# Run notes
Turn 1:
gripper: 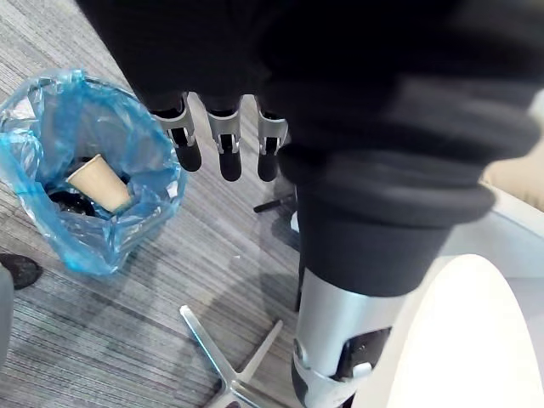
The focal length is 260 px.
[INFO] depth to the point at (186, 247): 0.74 metres
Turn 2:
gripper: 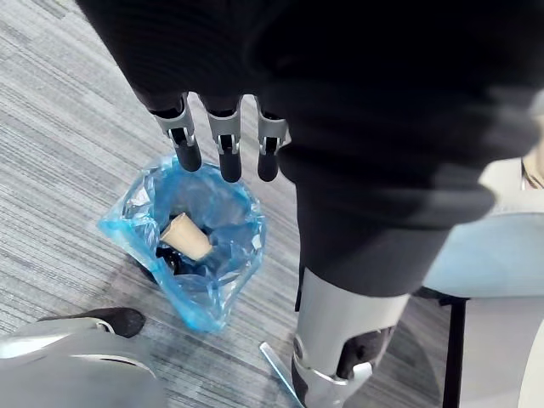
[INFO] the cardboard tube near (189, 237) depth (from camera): 0.51 metres
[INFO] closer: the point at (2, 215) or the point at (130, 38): the point at (130, 38)
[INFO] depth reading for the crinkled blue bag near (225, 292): 0.48 metres
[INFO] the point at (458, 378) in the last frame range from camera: 0.81 metres
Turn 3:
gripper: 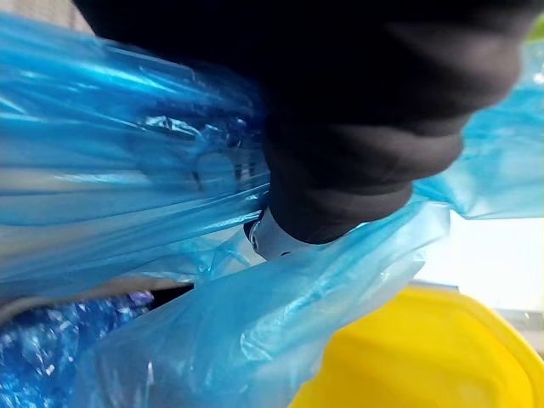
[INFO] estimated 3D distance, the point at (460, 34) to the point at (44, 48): 0.21 metres
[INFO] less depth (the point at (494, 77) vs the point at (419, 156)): the point at (494, 77)
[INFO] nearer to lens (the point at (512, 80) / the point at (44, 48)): the point at (512, 80)
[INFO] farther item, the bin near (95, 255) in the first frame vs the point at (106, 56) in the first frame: the point at (106, 56) in the first frame
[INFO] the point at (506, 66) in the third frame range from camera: 0.12 metres
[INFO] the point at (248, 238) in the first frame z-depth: 0.85 metres
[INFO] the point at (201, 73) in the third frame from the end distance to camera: 0.08 metres
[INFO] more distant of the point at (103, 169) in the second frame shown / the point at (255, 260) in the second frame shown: the point at (103, 169) in the second frame shown
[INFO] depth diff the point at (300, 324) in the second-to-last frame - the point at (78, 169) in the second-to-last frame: -0.52 metres
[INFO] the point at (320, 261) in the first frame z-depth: 0.07 metres
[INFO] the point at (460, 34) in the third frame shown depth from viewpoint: 0.10 metres
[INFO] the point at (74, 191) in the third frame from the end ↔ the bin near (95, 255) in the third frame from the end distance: 0.13 metres
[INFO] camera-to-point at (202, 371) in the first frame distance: 0.73 metres
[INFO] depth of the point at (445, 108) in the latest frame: 0.13 metres
